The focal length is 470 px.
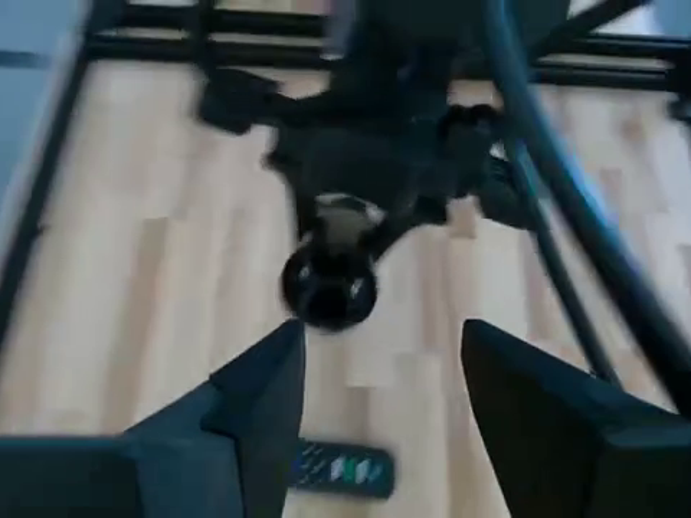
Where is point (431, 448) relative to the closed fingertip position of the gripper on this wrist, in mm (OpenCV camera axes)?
(65, 147, 298)

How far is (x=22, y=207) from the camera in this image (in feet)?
1.525

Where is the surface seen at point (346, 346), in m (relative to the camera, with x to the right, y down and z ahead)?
(0.001, 0.082, 0.441)

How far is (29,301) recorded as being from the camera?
43.9cm

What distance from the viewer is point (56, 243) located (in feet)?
1.521

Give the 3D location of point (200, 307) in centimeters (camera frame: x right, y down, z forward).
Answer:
(-13.8, 4.6, 44.6)

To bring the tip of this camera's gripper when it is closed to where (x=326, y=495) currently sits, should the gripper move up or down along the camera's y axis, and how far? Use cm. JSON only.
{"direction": "down", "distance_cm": 17.9}

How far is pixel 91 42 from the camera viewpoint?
0.544m

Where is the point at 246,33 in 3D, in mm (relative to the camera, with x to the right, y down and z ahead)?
(-122, -280, 579)

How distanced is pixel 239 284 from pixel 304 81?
26.4cm

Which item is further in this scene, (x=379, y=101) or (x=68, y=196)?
(x=68, y=196)

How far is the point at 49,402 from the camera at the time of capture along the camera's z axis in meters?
0.405

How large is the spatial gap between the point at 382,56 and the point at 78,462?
18.9 centimetres

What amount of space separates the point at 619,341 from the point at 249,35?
54.5 cm

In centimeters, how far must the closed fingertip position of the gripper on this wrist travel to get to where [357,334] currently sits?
34.1

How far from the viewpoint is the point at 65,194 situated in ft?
1.596

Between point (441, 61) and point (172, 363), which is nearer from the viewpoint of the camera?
point (441, 61)

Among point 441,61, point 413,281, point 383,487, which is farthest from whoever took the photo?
point 413,281

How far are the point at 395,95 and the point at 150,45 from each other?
470mm

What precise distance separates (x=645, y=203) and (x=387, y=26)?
459 mm

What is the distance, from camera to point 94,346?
1.399 ft

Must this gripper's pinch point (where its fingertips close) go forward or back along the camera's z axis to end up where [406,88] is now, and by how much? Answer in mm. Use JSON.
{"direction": "forward", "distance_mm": 89}

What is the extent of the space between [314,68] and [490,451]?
0.551 metres

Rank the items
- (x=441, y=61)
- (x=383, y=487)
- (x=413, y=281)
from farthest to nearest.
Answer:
1. (x=413, y=281)
2. (x=383, y=487)
3. (x=441, y=61)

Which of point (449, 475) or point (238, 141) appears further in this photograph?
point (238, 141)

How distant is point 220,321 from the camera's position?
17.41 inches

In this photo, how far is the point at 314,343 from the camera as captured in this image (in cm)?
44.2
